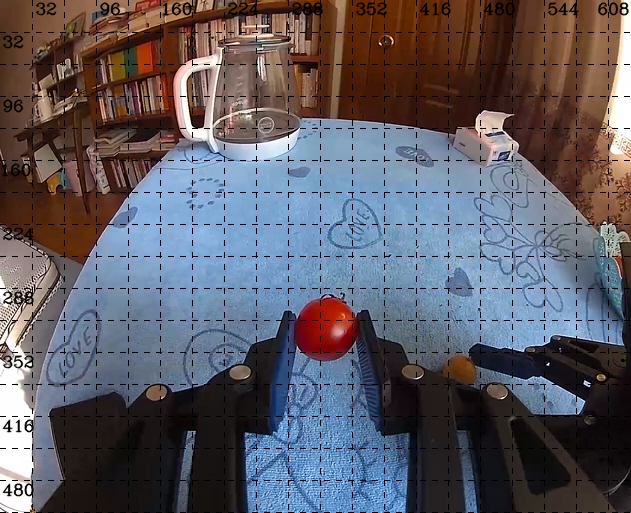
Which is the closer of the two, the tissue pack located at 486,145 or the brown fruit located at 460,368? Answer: brown fruit
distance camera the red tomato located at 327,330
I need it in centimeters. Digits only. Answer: 10.8
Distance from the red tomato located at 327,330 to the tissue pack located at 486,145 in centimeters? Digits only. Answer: 50.2
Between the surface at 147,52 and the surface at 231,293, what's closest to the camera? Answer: surface at 231,293
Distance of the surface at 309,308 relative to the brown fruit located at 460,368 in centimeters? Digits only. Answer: 13.3
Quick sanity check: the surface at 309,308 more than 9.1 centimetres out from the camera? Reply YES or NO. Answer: YES.
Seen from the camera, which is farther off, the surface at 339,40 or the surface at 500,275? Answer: surface at 339,40
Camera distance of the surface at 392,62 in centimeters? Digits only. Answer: 109.5
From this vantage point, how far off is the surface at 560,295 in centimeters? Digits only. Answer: 23.4
